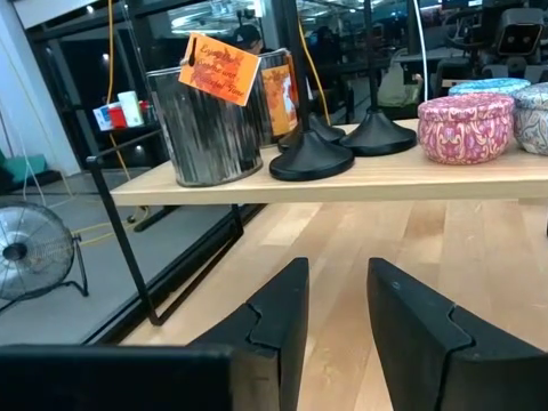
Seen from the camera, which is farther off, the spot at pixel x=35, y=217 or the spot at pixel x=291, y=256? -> spot at pixel x=35, y=217
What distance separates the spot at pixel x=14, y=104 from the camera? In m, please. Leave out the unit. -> 3.983
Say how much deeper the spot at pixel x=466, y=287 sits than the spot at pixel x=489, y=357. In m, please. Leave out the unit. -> 0.307
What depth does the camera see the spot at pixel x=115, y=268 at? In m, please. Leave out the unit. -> 2.550
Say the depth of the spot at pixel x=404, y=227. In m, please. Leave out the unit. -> 0.490
